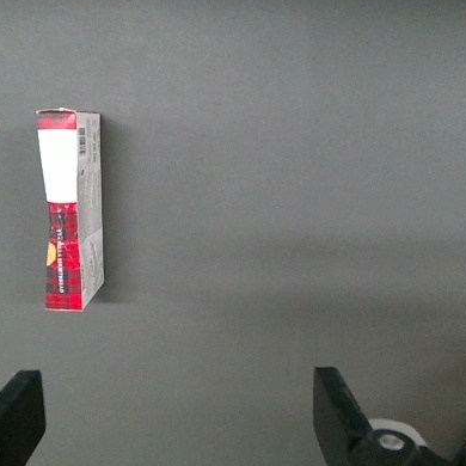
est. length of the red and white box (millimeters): 207
